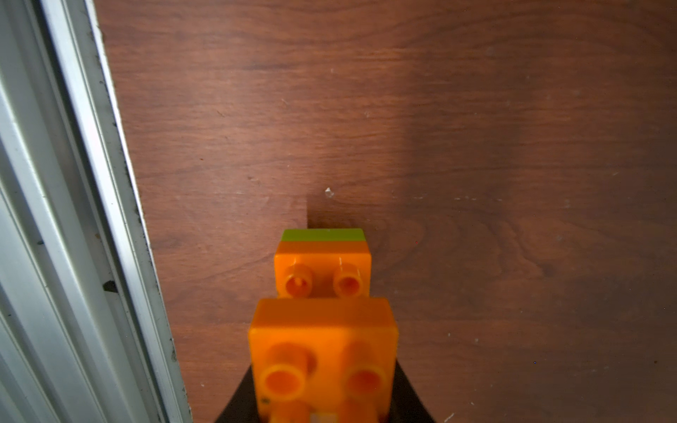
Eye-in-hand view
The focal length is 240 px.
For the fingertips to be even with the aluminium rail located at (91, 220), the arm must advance 41 millimetres.
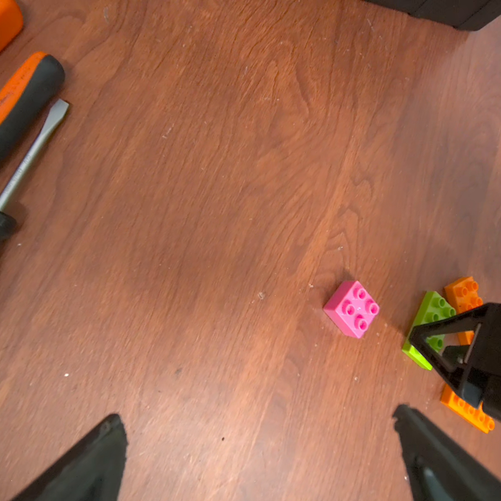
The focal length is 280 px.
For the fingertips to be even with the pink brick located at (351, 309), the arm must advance 122 millimetres.
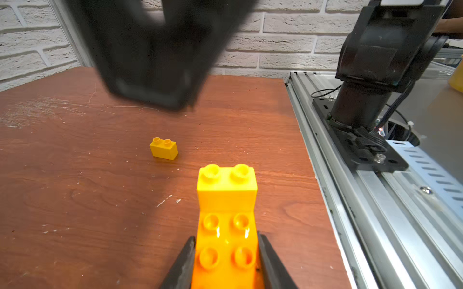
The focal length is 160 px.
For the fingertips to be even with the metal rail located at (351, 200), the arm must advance 76 millimetres.
